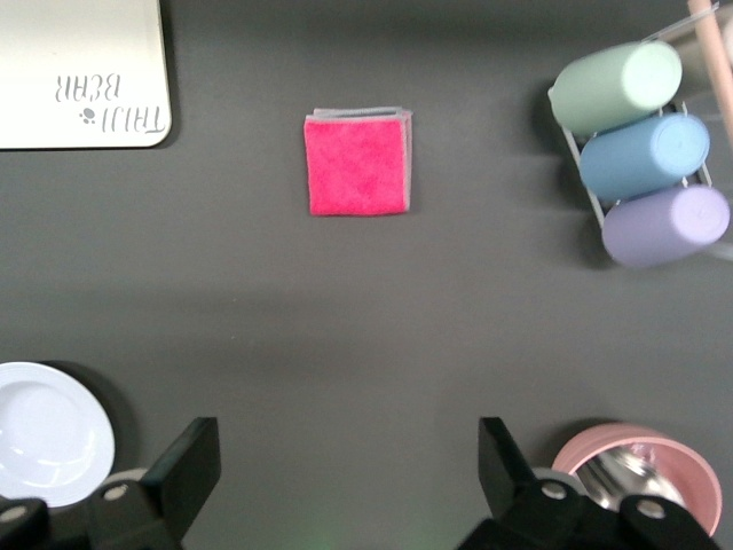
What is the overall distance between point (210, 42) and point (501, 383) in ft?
1.822

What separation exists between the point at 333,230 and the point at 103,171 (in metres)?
0.299

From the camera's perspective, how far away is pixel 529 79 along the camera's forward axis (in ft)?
1.663

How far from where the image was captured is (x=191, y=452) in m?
0.128

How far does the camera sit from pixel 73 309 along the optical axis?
59.6 centimetres

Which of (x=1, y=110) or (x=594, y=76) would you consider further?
(x=1, y=110)

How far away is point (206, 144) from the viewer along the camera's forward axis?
1.768 ft

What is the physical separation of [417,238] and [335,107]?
18.6cm

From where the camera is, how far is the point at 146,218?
56.3cm

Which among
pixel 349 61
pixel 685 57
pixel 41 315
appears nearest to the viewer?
pixel 685 57

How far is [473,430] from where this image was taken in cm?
60.4

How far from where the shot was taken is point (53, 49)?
52.4 cm

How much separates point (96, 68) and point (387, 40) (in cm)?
34.8

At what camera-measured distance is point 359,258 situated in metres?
0.561

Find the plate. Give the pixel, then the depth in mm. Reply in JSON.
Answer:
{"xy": [46, 433], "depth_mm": 629}

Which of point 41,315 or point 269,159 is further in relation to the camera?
point 41,315

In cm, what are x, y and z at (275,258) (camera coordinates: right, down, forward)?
(-12.0, -2.3, 56.6)

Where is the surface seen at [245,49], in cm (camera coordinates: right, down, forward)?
(-14.5, -26.5, 51.4)
